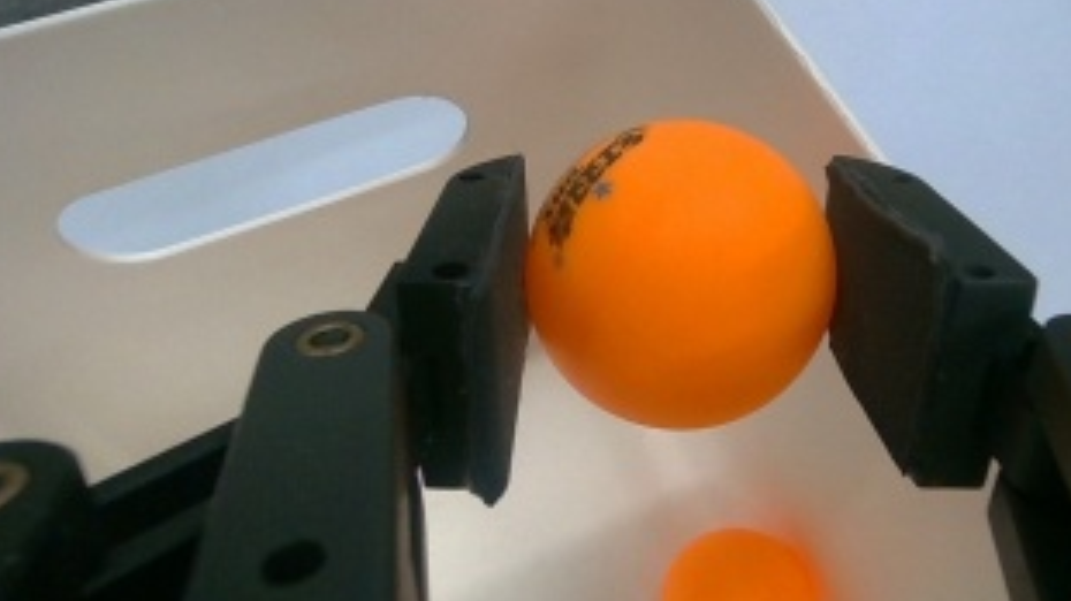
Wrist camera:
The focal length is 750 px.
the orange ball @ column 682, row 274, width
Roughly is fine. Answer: 4 cm
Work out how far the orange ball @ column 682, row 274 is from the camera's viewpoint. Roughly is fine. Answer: 10 cm
